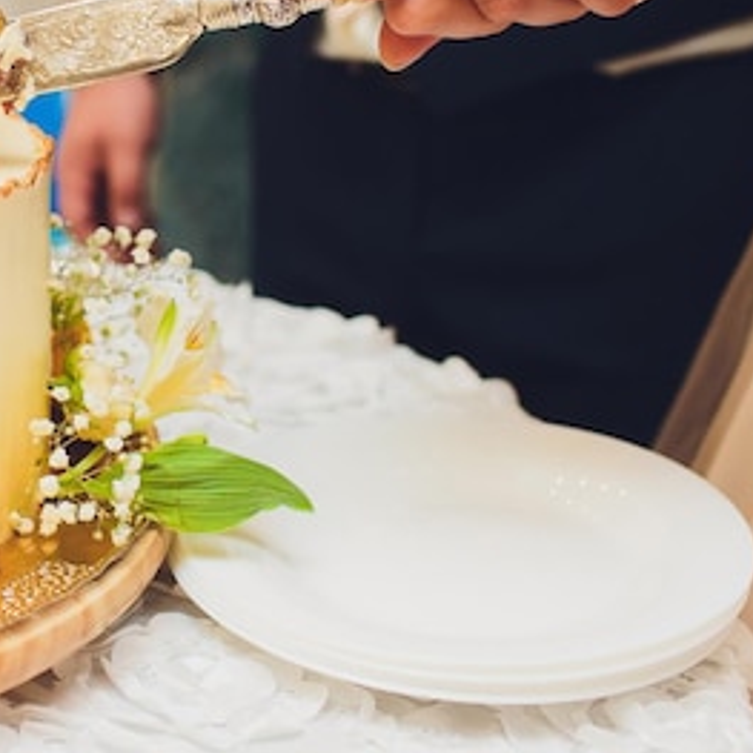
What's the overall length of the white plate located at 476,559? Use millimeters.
around 188 millimeters
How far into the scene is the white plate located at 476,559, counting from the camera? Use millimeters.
I'd say 949 millimeters.
